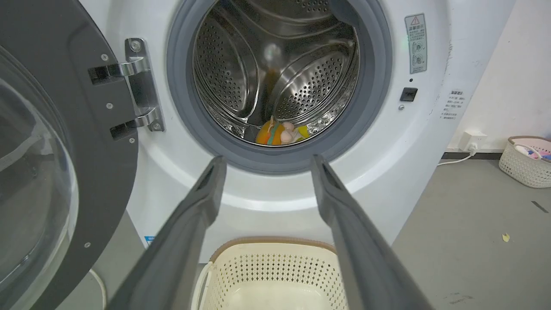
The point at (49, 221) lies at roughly 9.1 inches from the camera.
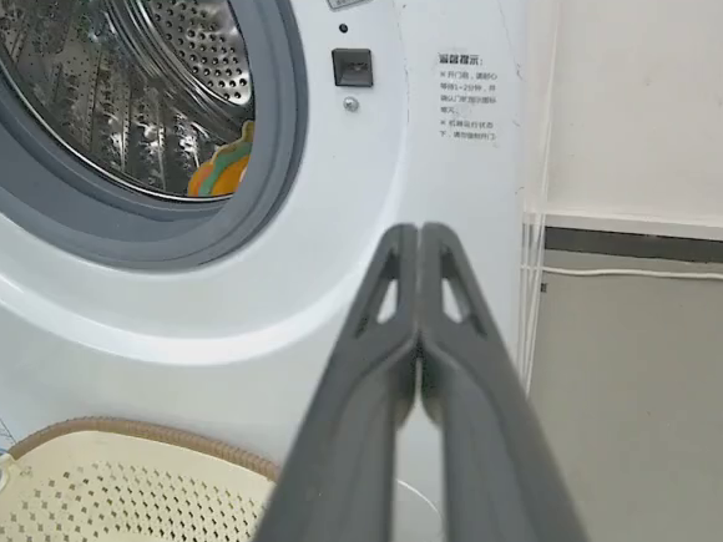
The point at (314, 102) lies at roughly 14.1 inches from the camera.
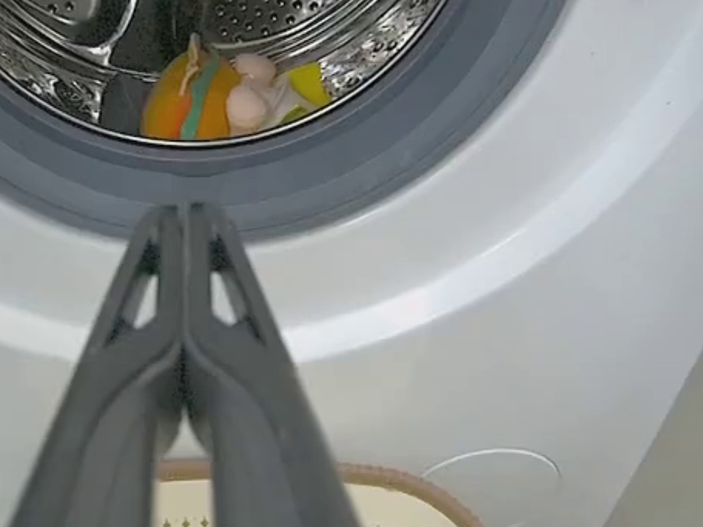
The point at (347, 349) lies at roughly 18.2 inches from the camera.
